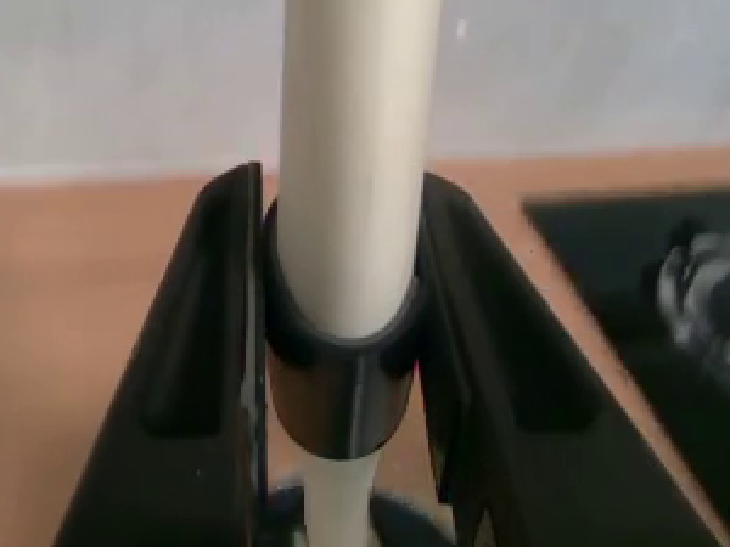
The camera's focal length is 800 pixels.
What's the distance from my viewpoint to the point at (18, 499)? 482 mm
Depth reading at the point at (675, 100)? 833 mm
The point at (704, 460) or the point at (650, 44), which one's closer? the point at (704, 460)
Please report the distance between the lens and the point at (25, 480). 492 mm
Which one is more distant from the lens: the point at (25, 290) or the point at (524, 10)? the point at (524, 10)
how far between the point at (524, 10) and the point at (25, 480) 548 mm
